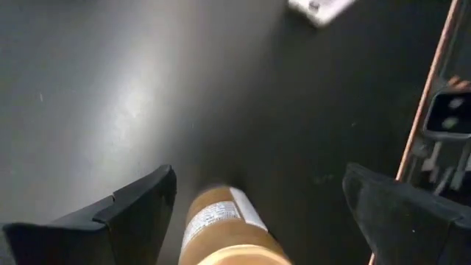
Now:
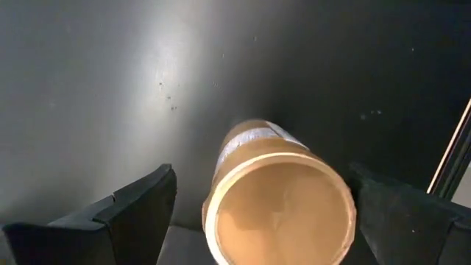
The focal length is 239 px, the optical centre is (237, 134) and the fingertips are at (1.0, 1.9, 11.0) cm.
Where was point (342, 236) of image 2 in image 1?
out of view
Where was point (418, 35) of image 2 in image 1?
[362, 107]
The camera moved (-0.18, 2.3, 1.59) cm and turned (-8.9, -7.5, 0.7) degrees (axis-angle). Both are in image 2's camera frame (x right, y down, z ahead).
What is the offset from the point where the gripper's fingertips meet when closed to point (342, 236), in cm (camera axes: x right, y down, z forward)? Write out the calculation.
In image 1: out of view, so can't triangulate
Depth by eye ≈ 9.2 cm
Right of the camera = (x − centre x) × depth / focal length = (342 − 237) × 9.2 / 239 = 4.0 cm
Down from the camera = (y − centre y) × depth / focal length = (236 − 134) × 9.2 / 239 = 3.9 cm
Offset = (right, down, depth) − fingertips = (4.0, 3.9, 9.2) − (1.0, 1.9, 11.0) = (3.0, 2.0, -1.8) cm
Would closing now pinch that exact spot? maybe
